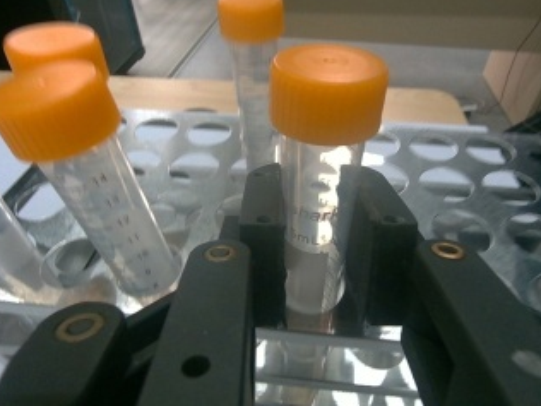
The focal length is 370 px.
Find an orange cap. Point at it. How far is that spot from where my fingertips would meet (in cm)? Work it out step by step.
Where the fingertips would meet: pixel (315, 221), depth ≈ 11.2 cm
Orange cap: pixel (52, 110), depth ≈ 6.4 cm
Ahead = object depth - fingertip depth = 6.4 - 11.2 = -4.8 cm
Right of the fingertips ≈ -4.9 cm
Down from the fingertips ≈ -2.2 cm
Straight-line distance = √(ahead² + right² + down²) = √((-4.8)² + (-4.9)² + (-2.2)²) = 7.2 cm
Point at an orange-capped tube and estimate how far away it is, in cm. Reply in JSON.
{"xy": [45, 41], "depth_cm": 8.8}
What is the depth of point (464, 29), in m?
1.26
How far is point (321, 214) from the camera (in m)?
0.08
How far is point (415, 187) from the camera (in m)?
0.12
